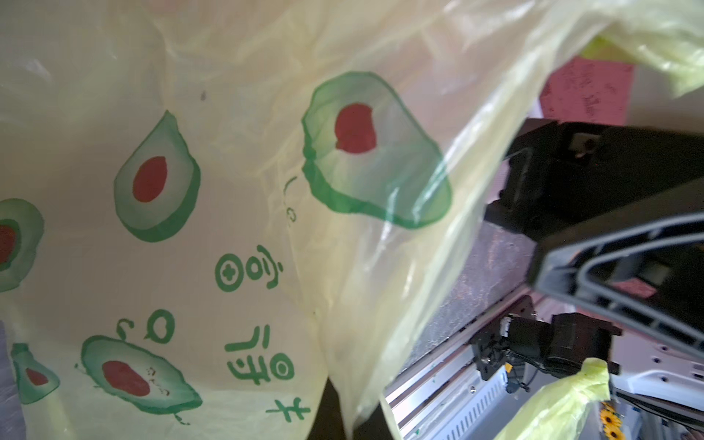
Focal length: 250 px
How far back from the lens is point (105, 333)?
about 13.5 centimetres
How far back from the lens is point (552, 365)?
about 35.3 centimetres
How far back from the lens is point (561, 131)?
about 14.4 centimetres
